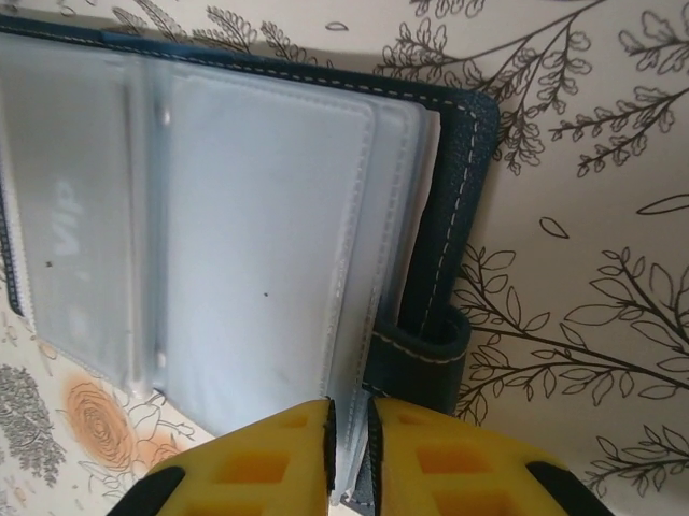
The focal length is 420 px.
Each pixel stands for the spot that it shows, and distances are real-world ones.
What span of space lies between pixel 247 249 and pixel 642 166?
7.7cm

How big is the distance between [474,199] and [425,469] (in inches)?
1.87

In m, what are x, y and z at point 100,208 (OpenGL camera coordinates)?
(-0.068, 0.014, -0.114)

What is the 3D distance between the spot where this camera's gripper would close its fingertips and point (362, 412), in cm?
0.4

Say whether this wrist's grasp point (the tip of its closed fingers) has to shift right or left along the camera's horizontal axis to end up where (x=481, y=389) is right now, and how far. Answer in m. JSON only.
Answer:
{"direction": "right", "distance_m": 0.028}

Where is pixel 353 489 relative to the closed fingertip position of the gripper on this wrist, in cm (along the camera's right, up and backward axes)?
(0.0, -2.2, -1.0)

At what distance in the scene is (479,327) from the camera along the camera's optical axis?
88 mm

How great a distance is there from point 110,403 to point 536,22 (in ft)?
0.58

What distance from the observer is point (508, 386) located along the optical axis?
0.09 metres

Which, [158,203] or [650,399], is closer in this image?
[650,399]

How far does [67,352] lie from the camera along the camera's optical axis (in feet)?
0.48

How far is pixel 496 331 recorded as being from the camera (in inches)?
3.40

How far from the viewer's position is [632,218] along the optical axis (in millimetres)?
71

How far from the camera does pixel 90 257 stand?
0.12m

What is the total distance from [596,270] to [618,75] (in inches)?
1.30

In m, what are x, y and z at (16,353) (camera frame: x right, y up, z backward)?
(-0.141, -0.041, -0.178)

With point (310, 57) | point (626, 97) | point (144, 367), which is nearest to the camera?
point (626, 97)

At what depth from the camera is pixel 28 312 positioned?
15.0 cm

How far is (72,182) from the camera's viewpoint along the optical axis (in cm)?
11.7

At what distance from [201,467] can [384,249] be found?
0.05 metres

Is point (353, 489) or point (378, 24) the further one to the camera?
point (353, 489)

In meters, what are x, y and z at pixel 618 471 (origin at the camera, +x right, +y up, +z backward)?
(0.054, -0.042, -0.082)

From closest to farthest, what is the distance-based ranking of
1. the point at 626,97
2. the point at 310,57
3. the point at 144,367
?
the point at 626,97 → the point at 310,57 → the point at 144,367

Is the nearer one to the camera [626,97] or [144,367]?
[626,97]

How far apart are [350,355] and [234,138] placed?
0.05m

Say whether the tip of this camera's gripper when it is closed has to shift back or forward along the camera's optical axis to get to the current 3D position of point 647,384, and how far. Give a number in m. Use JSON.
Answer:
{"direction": "back", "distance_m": 0.017}

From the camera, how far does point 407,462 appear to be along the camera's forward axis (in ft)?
0.21
